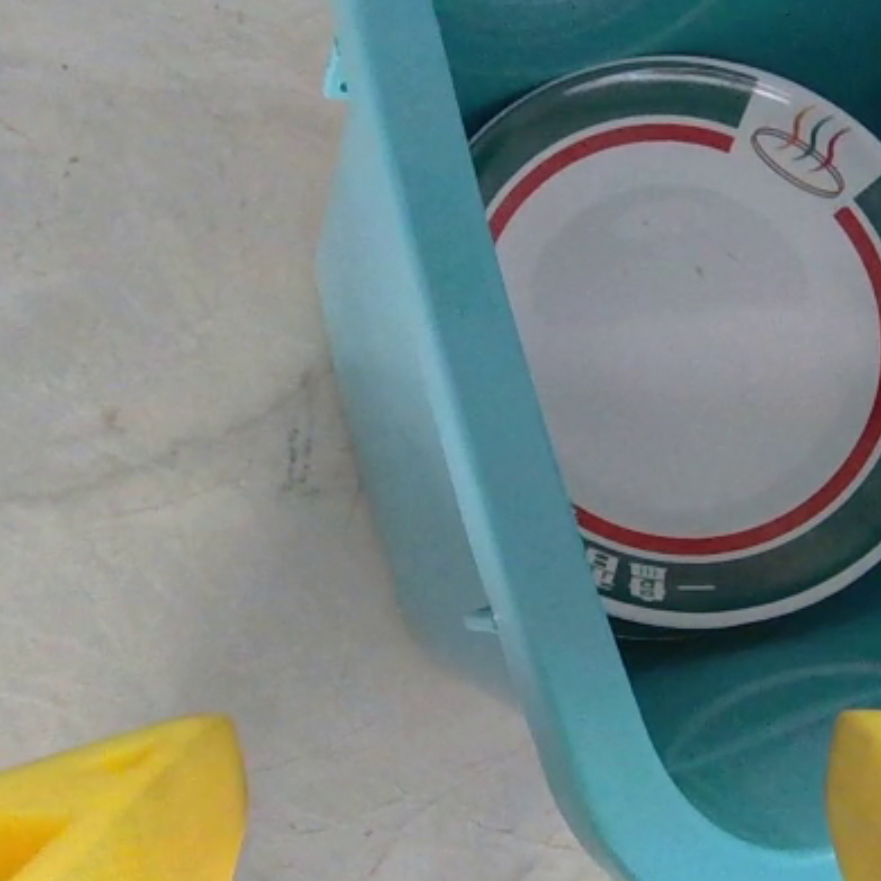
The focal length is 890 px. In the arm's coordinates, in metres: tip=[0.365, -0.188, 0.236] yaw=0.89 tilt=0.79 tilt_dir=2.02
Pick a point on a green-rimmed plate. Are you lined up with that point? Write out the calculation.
Green-rimmed plate: pixel (713, 242)
Where the gripper would land, going straight down: (272, 683)
Gap right in the image ~ 0.123 m
Gap up in the image ~ 0.141 m
Image right, in the arm's axes = (cos(yaw), sin(yaw)) = (cos(0.89), sin(0.89)) = (0.629, 0.777)
Image up, in the arm's axes = (-sin(yaw), cos(yaw)) = (-0.777, 0.629)
Move = gap right * image right + gap up * image up = 0.123 * (0.629, 0.777) + 0.141 * (-0.777, 0.629) = (-0.032, 0.184) m
Goal = tip + move = (0.365, -0.188) + (-0.032, 0.184) = (0.333, -0.004) m
Distance to move = sqrt((-0.032)**2 + 0.184**2) = 0.187 m
Lined up (within 0.02 m)? 0.187 >= 0.02, so no
